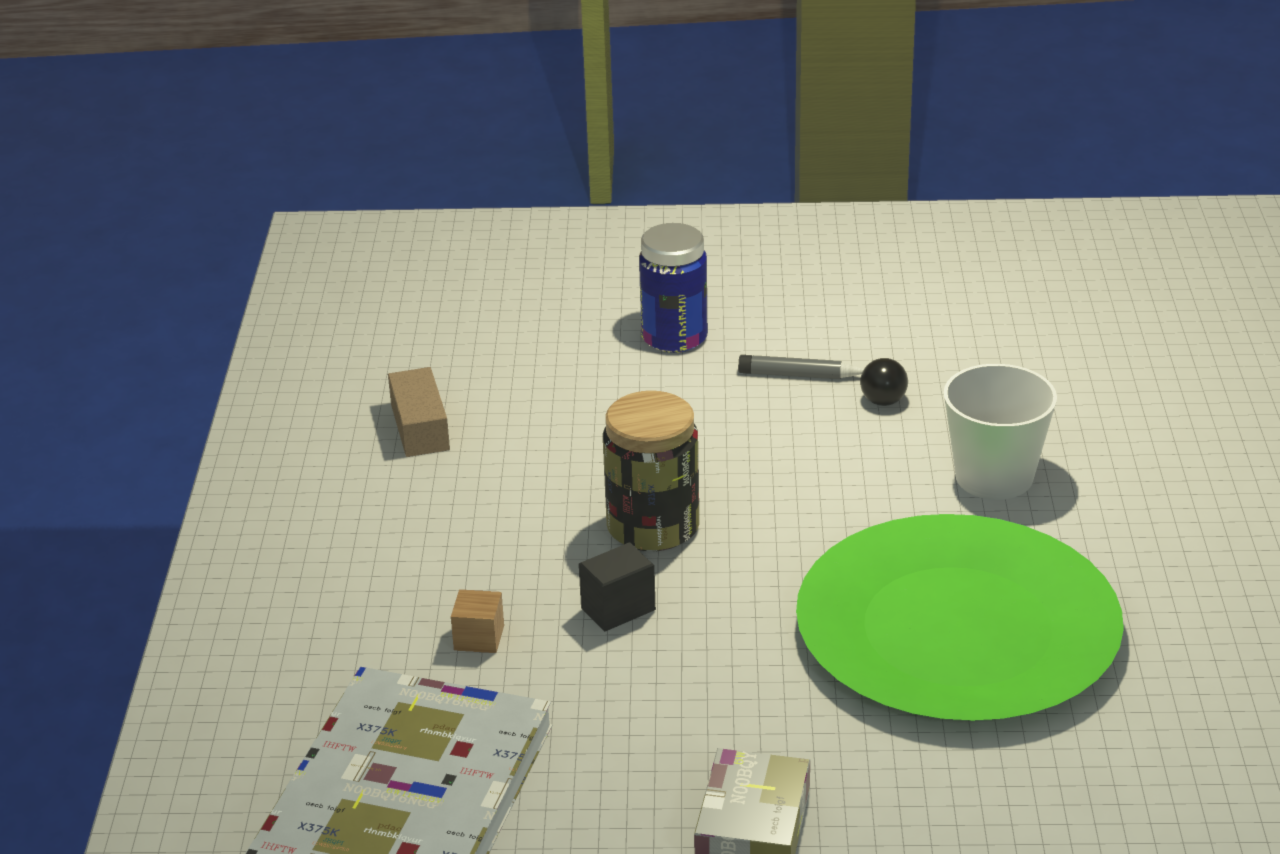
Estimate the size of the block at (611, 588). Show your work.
Real span ≈ 6.2 cm
Opposite edges: (581, 601), (654, 571)
Span in pixels = √((654 - 581)² + (601 - 571)²) = 79 px
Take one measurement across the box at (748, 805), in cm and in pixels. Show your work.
Real span ≈ 6.9 cm
Opposite edges: (703, 800), (803, 812)
Span in pixels = √((803 - 703)² + (812 - 800)²) = 101 px
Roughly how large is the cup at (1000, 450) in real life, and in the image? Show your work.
Real span ≈ 11.4 cm
Opposite edges: (1000, 364), (1000, 499)
Span in pixels = 499 - 364 = 135 px
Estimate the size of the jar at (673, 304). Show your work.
Real span ≈ 11.7 cm
Opposite edges: (672, 223), (674, 352)
Span in pixels = √((674 - 672)² + (352 - 223)²) = 129 px
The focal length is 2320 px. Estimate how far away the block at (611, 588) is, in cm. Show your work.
Distance from the camera = focal length × real span / span in pixels = 2320 × 6.2 / 79 = 182.1 cm
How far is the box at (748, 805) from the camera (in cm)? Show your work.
Distance from the camera = focal length × real span / span in pixels = 2320 × 6.9 / 101 = 158.5 cm
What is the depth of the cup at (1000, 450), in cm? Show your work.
Distance from the camera = focal length × real span / span in pixels = 2320 × 11.4 / 135 = 195.9 cm
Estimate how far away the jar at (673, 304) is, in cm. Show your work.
Distance from the camera = focal length × real span / span in pixels = 2320 × 11.7 / 129 = 210.4 cm
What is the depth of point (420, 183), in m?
3.68
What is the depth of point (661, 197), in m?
3.62
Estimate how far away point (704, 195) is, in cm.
361.8
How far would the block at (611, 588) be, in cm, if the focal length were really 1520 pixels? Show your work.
Distance from the camera = focal length × real span / span in pixels = 1520 × 6.2 / 79 = 119.3 cm
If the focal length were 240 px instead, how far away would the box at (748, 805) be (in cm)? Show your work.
Distance from the camera = focal length × real span / span in pixels = 240 × 6.9 / 101 = 16.4 cm
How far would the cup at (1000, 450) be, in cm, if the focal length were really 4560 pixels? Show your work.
Distance from the camera = focal length × real span / span in pixels = 4560 × 11.4 / 135 = 385.1 cm
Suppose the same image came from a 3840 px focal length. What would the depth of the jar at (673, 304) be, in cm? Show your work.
Distance from the camera = focal length × real span / span in pixels = 3840 × 11.7 / 129 = 348.3 cm
